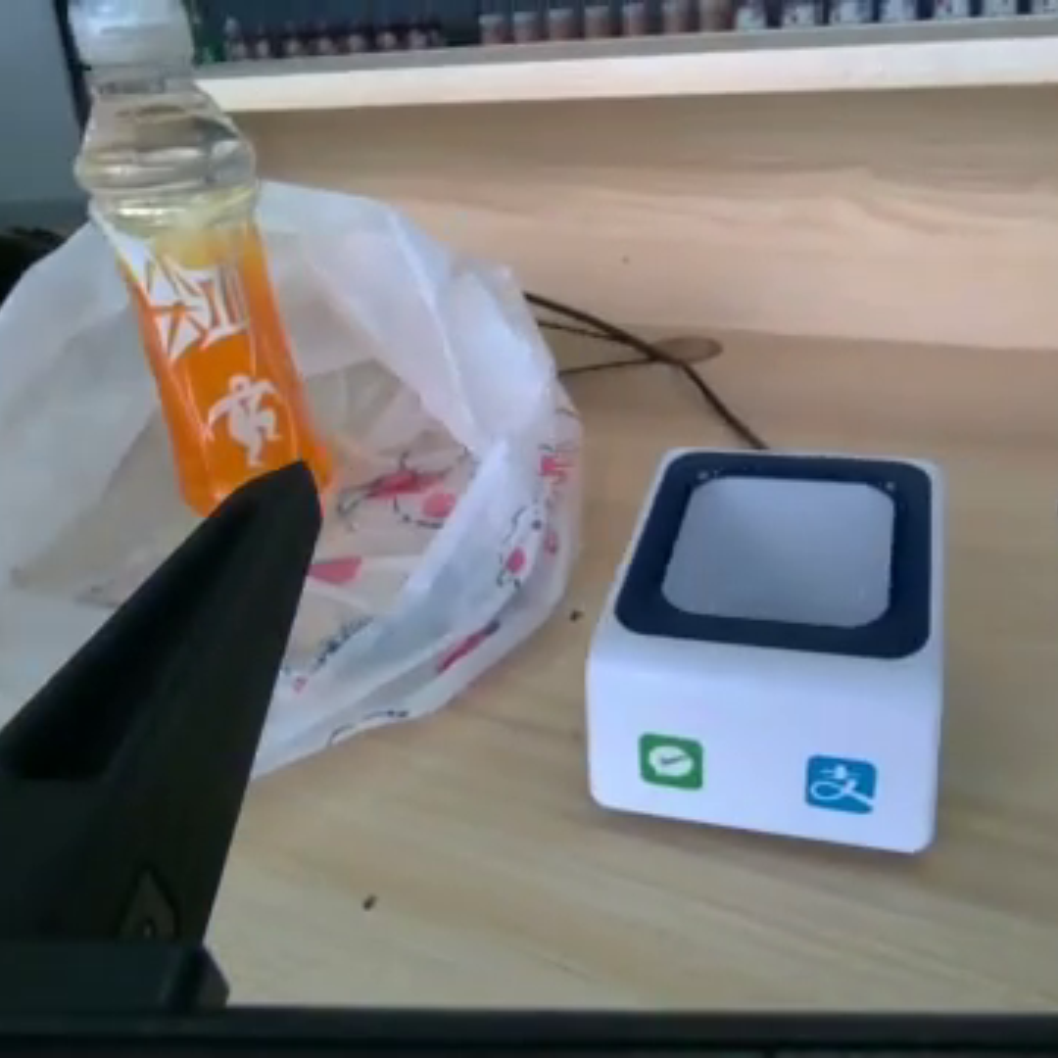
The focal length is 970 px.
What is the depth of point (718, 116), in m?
0.577
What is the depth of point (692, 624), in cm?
28.1
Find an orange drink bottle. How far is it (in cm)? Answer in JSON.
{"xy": [210, 280], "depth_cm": 39.2}
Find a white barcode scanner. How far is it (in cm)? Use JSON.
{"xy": [765, 648], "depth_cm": 27.0}
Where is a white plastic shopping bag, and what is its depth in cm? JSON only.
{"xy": [16, 615], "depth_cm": 39.1}
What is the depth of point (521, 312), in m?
0.467
